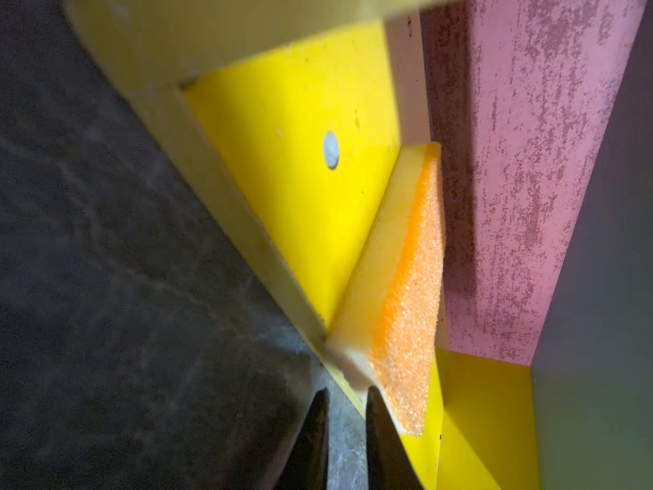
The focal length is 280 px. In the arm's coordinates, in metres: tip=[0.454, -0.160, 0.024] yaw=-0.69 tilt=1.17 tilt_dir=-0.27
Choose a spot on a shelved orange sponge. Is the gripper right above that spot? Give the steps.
Shelved orange sponge: pixel (380, 340)
Spot straight below the gripper: (310, 395)
Error right in the image: about -0.004 m
Error up in the image: about 0.025 m
Image right, in the arm's axes = (cos(yaw), sin(yaw)) = (cos(-0.69), sin(-0.69)) = (0.771, -0.637)
Image up, in the arm's axes = (-sin(yaw), cos(yaw)) = (0.637, 0.771)
Move = error right * image right + error up * image up = -0.004 * (0.771, -0.637) + 0.025 * (0.637, 0.771) = (0.013, 0.022) m
Goal = tip + move = (0.454, -0.160) + (0.013, 0.022) = (0.467, -0.138) m
Length of the move = sqrt(0.013^2 + 0.022^2) = 0.026 m
Lined up (within 0.02 m)? 0.026 >= 0.02, so no
